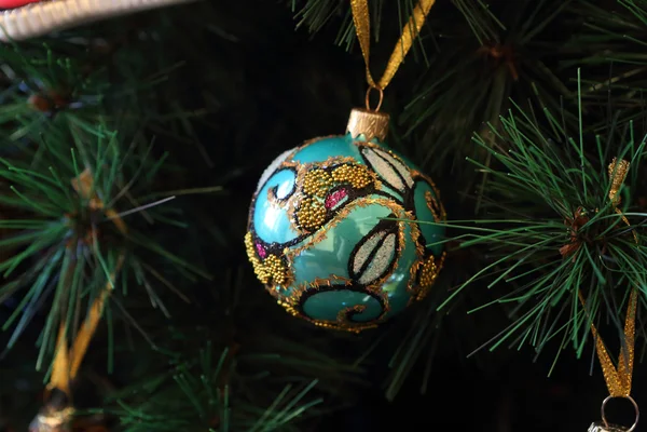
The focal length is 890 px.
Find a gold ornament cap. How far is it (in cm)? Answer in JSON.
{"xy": [368, 124], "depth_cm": 37.0}
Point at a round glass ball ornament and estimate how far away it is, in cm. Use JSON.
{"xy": [346, 228], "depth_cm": 34.6}
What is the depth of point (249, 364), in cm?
45.0
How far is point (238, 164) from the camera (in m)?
0.486
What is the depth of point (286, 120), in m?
0.489
